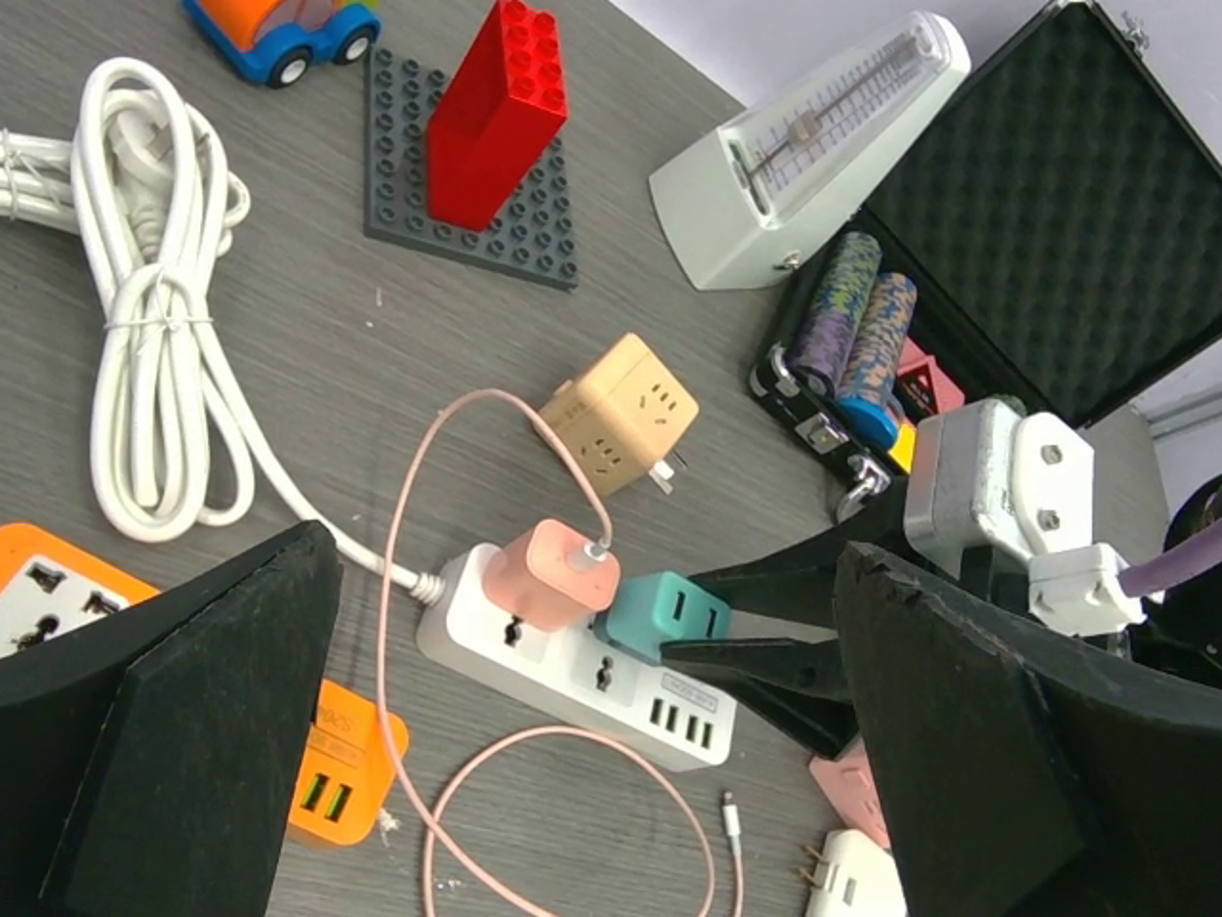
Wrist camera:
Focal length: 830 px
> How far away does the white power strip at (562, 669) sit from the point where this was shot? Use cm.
36.5 centimeters
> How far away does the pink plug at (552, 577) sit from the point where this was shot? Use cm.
32.8 centimeters
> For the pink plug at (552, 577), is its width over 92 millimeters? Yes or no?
no
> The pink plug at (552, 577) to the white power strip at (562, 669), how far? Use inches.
2.3 inches
